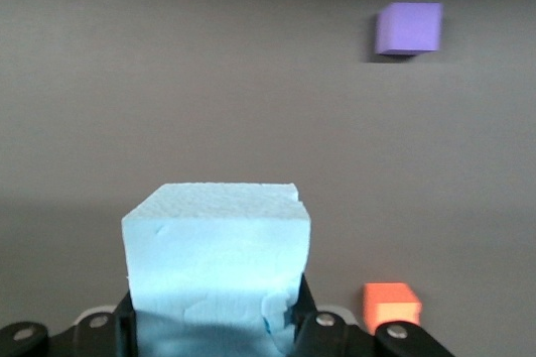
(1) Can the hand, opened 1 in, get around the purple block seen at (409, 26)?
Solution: no
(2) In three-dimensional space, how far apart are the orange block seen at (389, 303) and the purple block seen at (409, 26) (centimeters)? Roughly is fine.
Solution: about 38 cm
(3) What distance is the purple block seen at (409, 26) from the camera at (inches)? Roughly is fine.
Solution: about 20 in
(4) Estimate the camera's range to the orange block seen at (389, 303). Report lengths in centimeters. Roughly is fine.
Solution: about 56 cm
